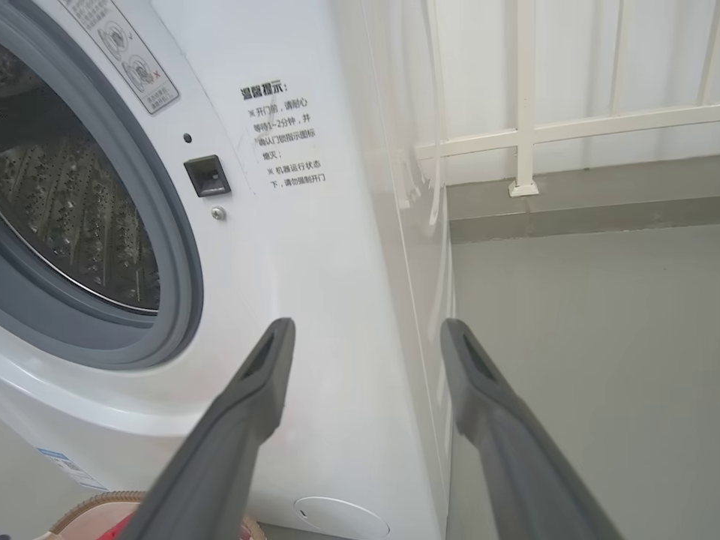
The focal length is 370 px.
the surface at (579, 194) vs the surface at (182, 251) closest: surface at (182, 251)
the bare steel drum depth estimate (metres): 0.50
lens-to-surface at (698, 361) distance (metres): 0.53
